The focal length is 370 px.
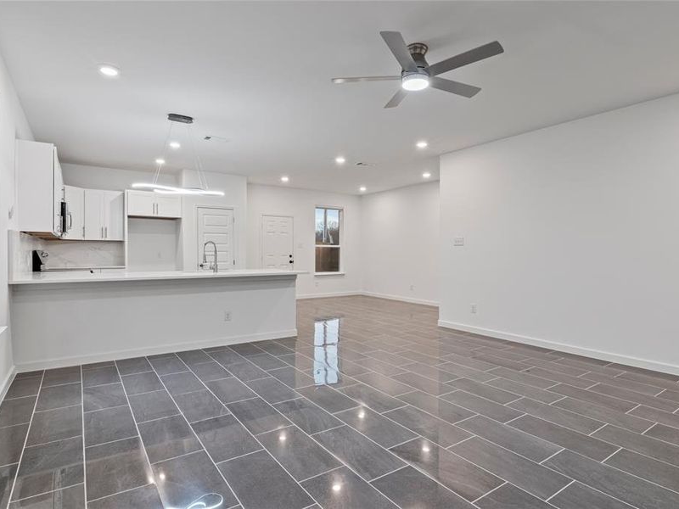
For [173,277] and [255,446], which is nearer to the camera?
[255,446]

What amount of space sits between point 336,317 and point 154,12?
16.9 ft

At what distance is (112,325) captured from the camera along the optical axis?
13.1 ft

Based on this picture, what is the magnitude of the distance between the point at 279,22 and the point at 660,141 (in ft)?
12.6

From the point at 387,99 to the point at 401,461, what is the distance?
126 inches

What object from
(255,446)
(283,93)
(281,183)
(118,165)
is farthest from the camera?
(281,183)

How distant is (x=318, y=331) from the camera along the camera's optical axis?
18.0ft

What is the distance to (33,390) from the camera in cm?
310

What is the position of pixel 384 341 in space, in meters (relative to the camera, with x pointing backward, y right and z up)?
(-4.94, 0.60, -1.15)

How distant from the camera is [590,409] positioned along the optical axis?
2.84 meters

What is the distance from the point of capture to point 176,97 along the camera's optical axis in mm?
3713

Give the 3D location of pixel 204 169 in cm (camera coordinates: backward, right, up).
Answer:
(-696, -252, 160)

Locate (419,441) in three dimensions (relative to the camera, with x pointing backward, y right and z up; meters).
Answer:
(-2.32, 0.50, -1.16)

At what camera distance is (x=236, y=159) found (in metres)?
6.27

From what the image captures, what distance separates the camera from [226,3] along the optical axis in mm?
2300

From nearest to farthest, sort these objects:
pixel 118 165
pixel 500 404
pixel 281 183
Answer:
pixel 500 404 < pixel 118 165 < pixel 281 183

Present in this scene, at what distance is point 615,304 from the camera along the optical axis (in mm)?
4064

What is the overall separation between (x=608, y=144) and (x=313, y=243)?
6478 mm

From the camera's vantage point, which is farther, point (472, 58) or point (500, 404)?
point (500, 404)

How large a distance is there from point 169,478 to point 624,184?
481cm

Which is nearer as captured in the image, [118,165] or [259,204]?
[118,165]

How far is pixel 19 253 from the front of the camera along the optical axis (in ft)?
13.5

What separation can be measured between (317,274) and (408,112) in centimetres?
589
